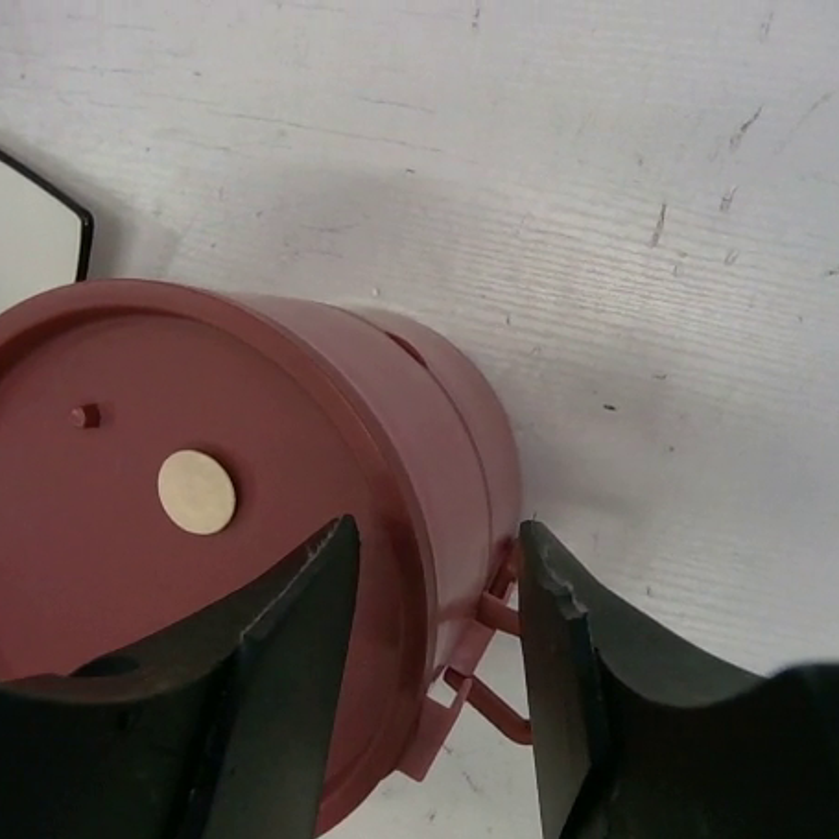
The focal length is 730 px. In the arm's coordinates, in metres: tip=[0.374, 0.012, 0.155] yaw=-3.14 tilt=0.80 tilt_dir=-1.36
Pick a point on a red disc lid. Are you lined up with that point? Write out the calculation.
Red disc lid: at (50, 548)
Where the gripper would land if it went straight down: (465, 509)
Offset right in the picture: about -0.106 m
Offset up in the picture: about -0.012 m
Picture right, in the arm's axes = (cos(yaw), sin(yaw)) = (cos(-3.14), sin(-3.14)) = (-1.000, -0.002)
Picture up, in the arm's axes = (-sin(yaw), cos(yaw)) = (0.002, -1.000)
Move = offset right * picture right + offset up * picture up = -0.106 * (-1.000, -0.002) + (-0.012) * (0.002, -1.000) = (0.106, 0.012) m
Goal = tip + move = (0.374, 0.012) + (0.106, 0.012) = (0.480, 0.024) m
Length of the move = sqrt(0.106^2 + 0.012^2) = 0.107 m
Lined up (within 0.02 m)? 0.107 >= 0.02, so no
